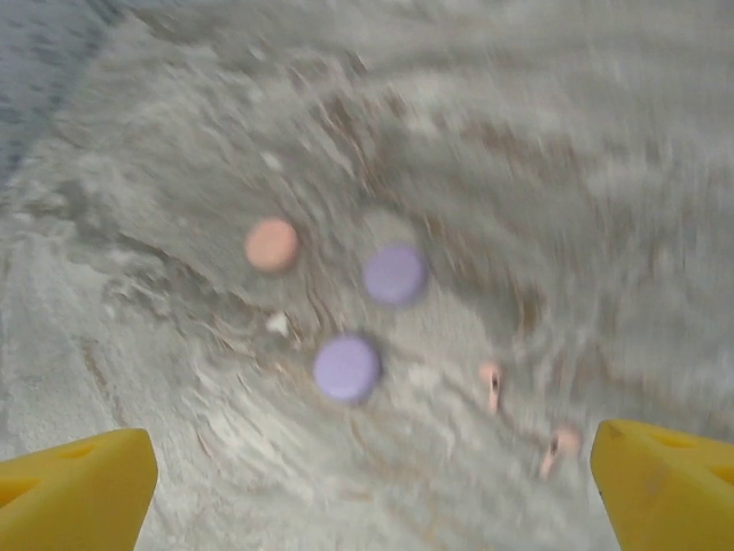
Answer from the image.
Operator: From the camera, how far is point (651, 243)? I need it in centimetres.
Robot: approximately 30.2 cm
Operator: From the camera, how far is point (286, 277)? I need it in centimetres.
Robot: approximately 39.6 cm
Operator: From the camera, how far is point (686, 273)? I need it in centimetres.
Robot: approximately 28.8 cm
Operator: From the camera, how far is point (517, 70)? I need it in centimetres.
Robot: approximately 40.1 cm
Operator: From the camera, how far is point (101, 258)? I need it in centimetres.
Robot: approximately 49.1 cm
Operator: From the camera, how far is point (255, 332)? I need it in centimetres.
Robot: approximately 38.3 cm
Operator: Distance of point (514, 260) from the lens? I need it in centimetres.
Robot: approximately 33.1 cm
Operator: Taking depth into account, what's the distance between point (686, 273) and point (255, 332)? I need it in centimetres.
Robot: approximately 32.2 cm
